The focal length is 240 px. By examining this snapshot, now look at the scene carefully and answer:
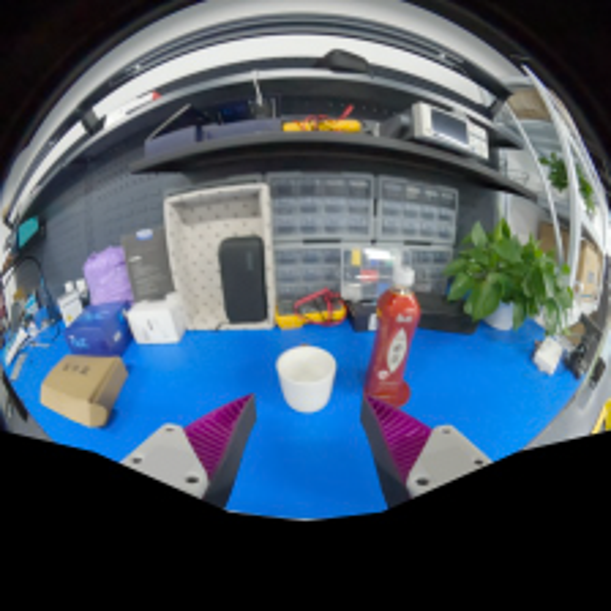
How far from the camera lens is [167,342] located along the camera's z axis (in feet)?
1.781

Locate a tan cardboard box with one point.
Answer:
(80, 388)

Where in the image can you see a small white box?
(156,320)

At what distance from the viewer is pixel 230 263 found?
0.524 metres

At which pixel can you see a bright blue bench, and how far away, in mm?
[165, 369], 448 mm

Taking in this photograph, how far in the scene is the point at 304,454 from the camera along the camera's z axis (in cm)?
29.0

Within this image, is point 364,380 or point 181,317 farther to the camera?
point 181,317

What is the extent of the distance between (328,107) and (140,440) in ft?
3.223

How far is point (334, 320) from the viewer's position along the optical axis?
60.8 cm

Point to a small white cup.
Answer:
(306,377)

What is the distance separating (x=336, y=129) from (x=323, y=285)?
42.0cm

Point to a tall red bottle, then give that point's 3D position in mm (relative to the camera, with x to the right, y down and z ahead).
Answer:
(394,345), at (127, 60, 329)

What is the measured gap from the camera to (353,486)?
23.6 cm

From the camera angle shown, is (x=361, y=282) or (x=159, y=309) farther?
(x=361, y=282)

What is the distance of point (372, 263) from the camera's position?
23.60 inches

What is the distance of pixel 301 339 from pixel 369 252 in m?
0.282

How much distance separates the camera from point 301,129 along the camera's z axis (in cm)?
43.3

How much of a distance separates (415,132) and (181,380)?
714mm

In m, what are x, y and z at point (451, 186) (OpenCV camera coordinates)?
(0.543, -0.441, 0.690)

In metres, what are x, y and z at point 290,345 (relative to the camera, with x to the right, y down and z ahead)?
(-0.038, 0.094, 0.543)

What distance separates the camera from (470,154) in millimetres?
359

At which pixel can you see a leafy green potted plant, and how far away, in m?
(508, 274), 0.432 m

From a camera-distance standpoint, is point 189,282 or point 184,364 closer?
point 184,364
